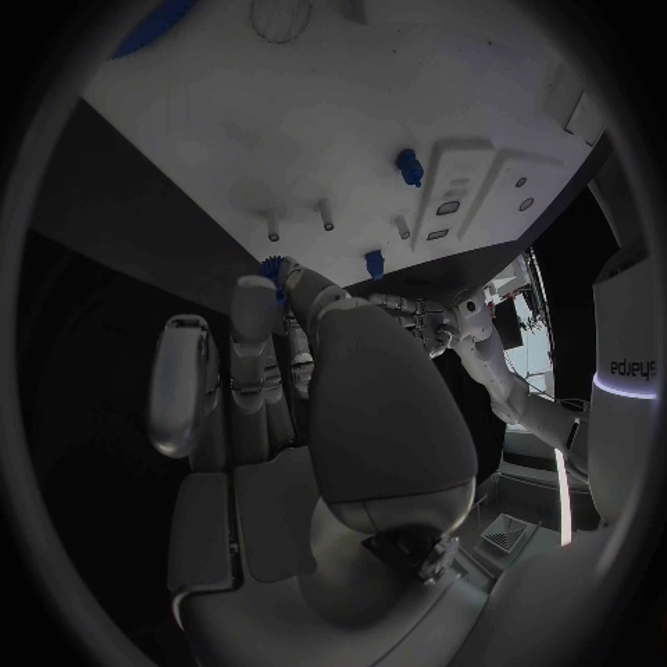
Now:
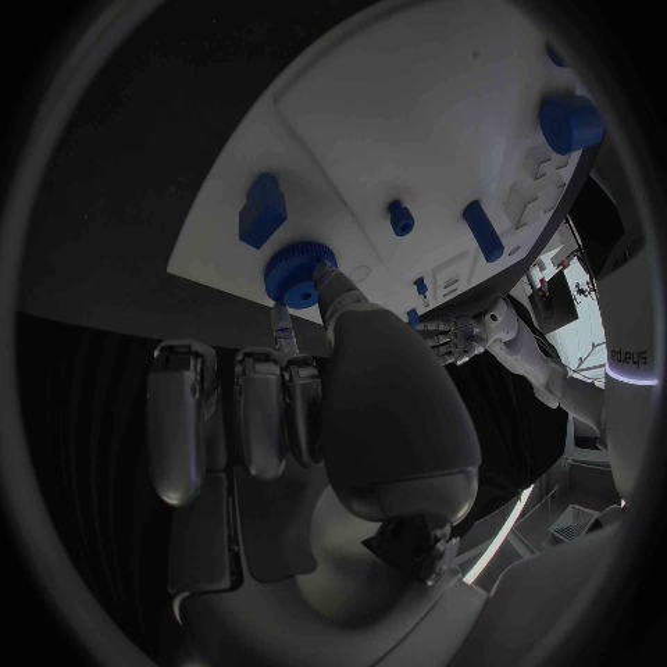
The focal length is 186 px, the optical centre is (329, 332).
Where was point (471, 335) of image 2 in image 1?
[442, 324]
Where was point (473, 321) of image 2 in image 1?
[442, 309]
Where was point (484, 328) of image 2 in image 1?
[456, 320]
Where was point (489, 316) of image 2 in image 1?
[465, 304]
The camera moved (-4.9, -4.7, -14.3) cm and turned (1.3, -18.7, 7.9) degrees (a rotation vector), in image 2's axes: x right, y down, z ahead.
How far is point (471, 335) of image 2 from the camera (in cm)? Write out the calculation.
Same point in image 1: (442, 324)
Lens distortion: too large to triangulate
Depth by eye ≈ 36.0 cm
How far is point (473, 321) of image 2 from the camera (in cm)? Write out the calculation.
Same point in image 1: (442, 309)
Lens distortion: too large to triangulate
Depth by eye ≈ 37.6 cm
